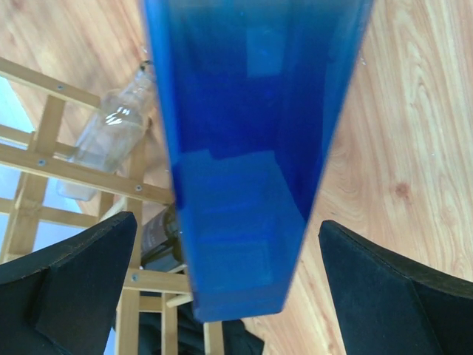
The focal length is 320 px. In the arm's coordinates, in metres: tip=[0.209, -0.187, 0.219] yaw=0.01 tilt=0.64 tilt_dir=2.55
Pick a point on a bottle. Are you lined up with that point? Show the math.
Bottle: at (114, 129)
Going straight down, the gripper lands at: (345, 108)
Gap right in the image ≈ -0.233 m
Gap up in the image ≈ -0.045 m
Image right, in the arm's axes = (cos(yaw), sin(yaw)) = (cos(0.01), sin(0.01)) = (1.000, 0.010)
Image up, in the arm's axes = (-sin(yaw), cos(yaw)) = (-0.010, 1.000)
Move = gap right * image right + gap up * image up = -0.233 * (1.000, 0.010) + (-0.045) * (-0.010, 1.000) = (-0.233, -0.047) m
New position = tip + move = (0.209, -0.187) + (-0.233, -0.047) = (-0.024, -0.234) m
Length of the move = sqrt((-0.233)^2 + (-0.047)^2) = 0.238 m
Lined up (within 0.02 m)? 0.238 >= 0.02, so no
